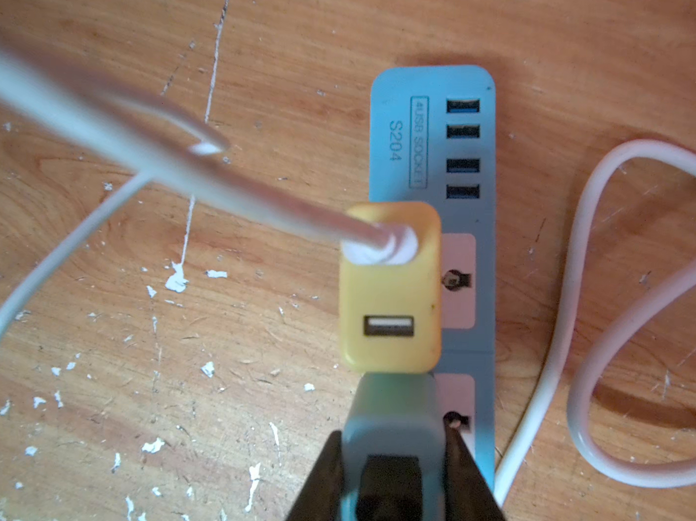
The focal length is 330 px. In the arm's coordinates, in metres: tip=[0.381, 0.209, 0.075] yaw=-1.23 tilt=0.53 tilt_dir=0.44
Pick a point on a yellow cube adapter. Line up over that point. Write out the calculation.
Yellow cube adapter: at (391, 304)
Where the gripper would land: (397, 448)
Offset right in the picture: about -0.001 m
Offset up in the picture: about 0.039 m
Picture right, in the arm's axes = (cos(yaw), sin(yaw)) = (cos(-1.23), sin(-1.23)) = (0.334, -0.942)
Picture up, in the arm's axes = (-sin(yaw), cos(yaw)) = (0.942, 0.334)
Move = offset right * picture right + offset up * picture up = -0.001 * (0.334, -0.942) + 0.039 * (0.942, 0.334) = (0.036, 0.014) m
New position = tip + move = (0.381, 0.209) + (0.036, 0.014) = (0.417, 0.223) m
Distance to move = sqrt(0.036^2 + 0.014^2) = 0.039 m
Lined up already (within 0.02 m)? 0.039 >= 0.02, so no
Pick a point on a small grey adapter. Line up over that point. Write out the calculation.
Small grey adapter: at (393, 421)
Where the gripper would land: (397, 448)
Offset right in the picture: about 0.000 m
Offset up in the picture: about 0.013 m
Picture right, in the arm's axes = (cos(yaw), sin(yaw)) = (cos(-1.23), sin(-1.23)) = (0.334, -0.942)
Picture up, in the arm's axes = (-sin(yaw), cos(yaw)) = (0.942, 0.334)
Move = offset right * picture right + offset up * picture up = 0.000 * (0.334, -0.942) + 0.013 * (0.942, 0.334) = (0.012, 0.004) m
New position = tip + move = (0.381, 0.209) + (0.012, 0.004) = (0.393, 0.213) m
Distance to move = sqrt(0.012^2 + 0.004^2) = 0.013 m
Lined up already (within 0.02 m)? 0.013 < 0.02, so yes
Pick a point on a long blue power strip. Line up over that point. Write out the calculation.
Long blue power strip: at (393, 124)
Where the gripper would land: (397, 448)
Offset right in the picture: about -0.004 m
Offset up in the picture: about 0.103 m
Picture right, in the arm's axes = (cos(yaw), sin(yaw)) = (cos(-1.23), sin(-1.23)) = (0.334, -0.942)
Picture up, in the arm's axes = (-sin(yaw), cos(yaw)) = (0.942, 0.334)
Move = offset right * picture right + offset up * picture up = -0.004 * (0.334, -0.942) + 0.103 * (0.942, 0.334) = (0.096, 0.038) m
New position = tip + move = (0.381, 0.209) + (0.096, 0.038) = (0.477, 0.247) m
Distance to move = sqrt(0.096^2 + 0.038^2) = 0.103 m
Lined up already (within 0.02 m)? 0.103 >= 0.02, so no
